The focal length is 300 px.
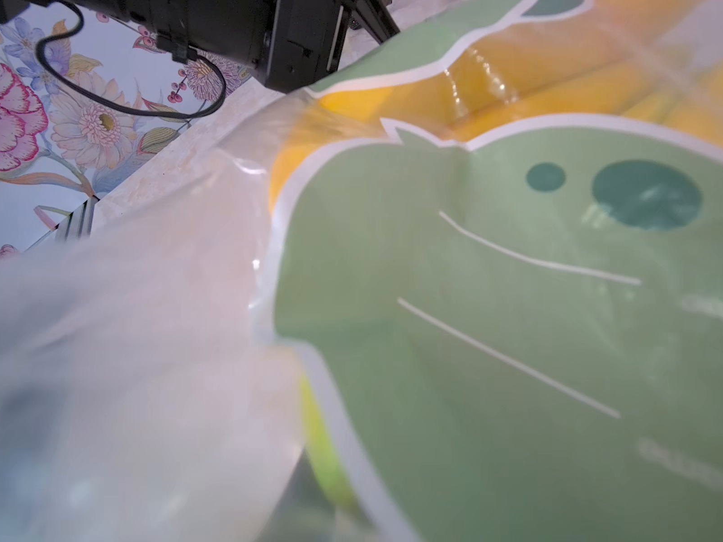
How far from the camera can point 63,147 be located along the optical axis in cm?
48.6

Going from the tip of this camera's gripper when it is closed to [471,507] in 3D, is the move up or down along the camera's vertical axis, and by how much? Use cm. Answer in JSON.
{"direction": "down", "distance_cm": 3.0}

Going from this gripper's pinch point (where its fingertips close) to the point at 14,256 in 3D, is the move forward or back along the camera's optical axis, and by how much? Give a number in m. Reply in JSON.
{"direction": "forward", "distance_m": 0.432}

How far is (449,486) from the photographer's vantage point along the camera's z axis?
0.111 meters

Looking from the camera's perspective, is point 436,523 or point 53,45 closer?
point 436,523

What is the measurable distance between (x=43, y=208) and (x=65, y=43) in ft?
0.812

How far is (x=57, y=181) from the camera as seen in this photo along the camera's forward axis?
50.3 centimetres

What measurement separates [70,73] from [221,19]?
516 mm

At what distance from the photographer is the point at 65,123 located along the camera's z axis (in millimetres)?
471

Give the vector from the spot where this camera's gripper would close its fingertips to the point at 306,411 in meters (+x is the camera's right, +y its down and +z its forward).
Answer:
(-0.032, 0.021, 0.066)

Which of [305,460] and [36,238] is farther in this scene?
[36,238]

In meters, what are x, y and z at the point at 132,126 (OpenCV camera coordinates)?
(-0.386, -0.227, 0.512)

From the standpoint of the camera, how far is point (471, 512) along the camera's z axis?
107 mm

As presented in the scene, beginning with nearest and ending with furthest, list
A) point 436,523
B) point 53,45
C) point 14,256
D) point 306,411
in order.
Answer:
point 436,523 < point 306,411 < point 53,45 < point 14,256

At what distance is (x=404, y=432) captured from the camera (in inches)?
4.91

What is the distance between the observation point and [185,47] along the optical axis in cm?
13.4

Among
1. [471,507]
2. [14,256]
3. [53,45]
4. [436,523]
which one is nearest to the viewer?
[436,523]

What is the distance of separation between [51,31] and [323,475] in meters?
0.633

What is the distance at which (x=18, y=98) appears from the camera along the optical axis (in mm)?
434

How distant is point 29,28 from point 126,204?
243mm

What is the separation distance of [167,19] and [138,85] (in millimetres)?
496

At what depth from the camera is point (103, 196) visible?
542 mm

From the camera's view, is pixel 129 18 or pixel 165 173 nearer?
pixel 129 18

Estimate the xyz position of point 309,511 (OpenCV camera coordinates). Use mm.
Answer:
(-14, 59, 83)

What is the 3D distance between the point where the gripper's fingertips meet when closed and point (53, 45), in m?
0.642

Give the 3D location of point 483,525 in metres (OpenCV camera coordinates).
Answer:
(0.041, 0.080, 0.104)

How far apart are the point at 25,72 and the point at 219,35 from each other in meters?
0.527
